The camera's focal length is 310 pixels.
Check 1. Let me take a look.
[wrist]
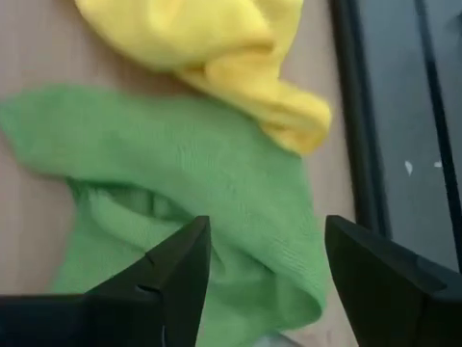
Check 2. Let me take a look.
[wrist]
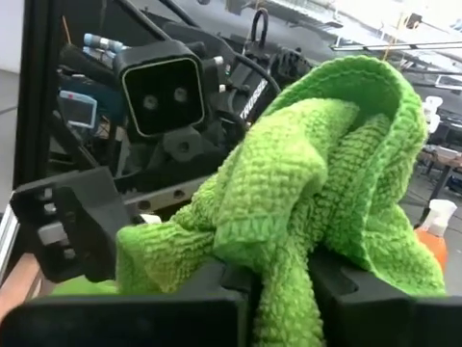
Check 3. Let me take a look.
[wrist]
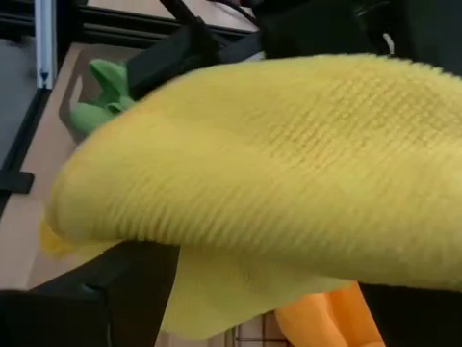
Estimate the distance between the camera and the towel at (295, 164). Approximately 6.8 cm
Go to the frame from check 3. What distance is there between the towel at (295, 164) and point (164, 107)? Approximately 4.0 cm
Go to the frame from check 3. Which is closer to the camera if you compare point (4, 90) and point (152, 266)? Point (152, 266)
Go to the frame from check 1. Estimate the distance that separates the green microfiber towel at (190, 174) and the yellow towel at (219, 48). Approximately 7.5 cm
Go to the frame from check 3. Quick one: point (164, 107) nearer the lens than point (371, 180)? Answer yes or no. No
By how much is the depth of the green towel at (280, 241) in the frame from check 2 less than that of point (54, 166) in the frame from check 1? 12.4 cm
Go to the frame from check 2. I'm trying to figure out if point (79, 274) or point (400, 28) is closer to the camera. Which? Point (79, 274)
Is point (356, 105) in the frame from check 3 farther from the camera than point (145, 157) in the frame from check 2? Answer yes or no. No
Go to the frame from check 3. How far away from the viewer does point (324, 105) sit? Approximately 6.9 cm
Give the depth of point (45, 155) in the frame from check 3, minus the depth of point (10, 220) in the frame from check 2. -6.6 cm
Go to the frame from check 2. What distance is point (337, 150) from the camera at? Approximately 8.3 cm
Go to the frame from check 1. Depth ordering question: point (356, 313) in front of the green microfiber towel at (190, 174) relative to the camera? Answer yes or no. Yes
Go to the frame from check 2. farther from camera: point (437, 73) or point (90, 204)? Point (437, 73)
